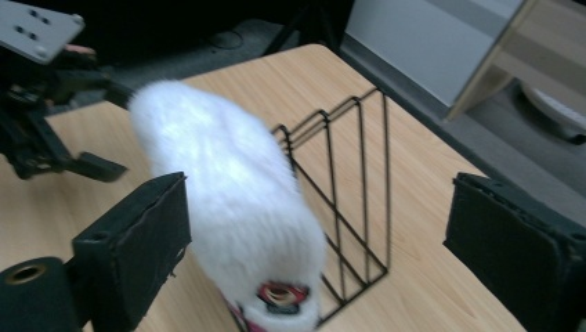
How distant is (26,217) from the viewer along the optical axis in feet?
1.025

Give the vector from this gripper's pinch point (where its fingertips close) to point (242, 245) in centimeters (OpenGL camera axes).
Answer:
(-3.2, -3.1, -2.8)

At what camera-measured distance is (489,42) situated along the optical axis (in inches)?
45.55

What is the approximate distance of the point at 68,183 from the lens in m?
0.343

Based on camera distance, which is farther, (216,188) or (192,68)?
(192,68)

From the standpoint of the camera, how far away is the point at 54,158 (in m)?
0.236

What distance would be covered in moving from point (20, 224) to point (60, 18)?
215 mm

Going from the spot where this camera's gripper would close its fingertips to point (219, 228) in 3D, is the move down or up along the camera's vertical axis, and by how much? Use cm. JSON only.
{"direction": "down", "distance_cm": 2.2}

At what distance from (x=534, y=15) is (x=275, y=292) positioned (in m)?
1.344

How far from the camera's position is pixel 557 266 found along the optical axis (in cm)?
5.8

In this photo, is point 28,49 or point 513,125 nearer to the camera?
point 28,49

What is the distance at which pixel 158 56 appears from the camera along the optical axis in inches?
60.99

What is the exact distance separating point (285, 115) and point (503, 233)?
0.401m

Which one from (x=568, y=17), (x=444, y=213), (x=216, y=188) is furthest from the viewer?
(x=568, y=17)

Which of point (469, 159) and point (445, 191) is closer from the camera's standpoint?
point (445, 191)

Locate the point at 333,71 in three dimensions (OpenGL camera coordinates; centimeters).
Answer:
(7.5, 17.1, -54.5)

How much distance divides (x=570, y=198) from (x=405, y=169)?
1.283m

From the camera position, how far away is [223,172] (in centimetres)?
14.5

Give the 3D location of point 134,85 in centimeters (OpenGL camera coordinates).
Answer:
(-73.9, 37.8, -140.0)

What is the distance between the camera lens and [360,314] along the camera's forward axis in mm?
293

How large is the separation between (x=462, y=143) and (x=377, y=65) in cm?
59.5

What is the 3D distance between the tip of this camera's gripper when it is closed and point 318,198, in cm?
26.1

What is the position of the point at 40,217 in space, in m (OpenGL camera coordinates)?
(-0.266, -0.055, -0.314)

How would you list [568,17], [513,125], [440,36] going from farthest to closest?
[513,125] → [440,36] → [568,17]

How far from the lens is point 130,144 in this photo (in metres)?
0.391

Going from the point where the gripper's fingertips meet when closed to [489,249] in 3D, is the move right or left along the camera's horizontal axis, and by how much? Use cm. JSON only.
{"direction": "right", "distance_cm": 4.1}

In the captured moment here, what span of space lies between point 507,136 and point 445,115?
0.318 m
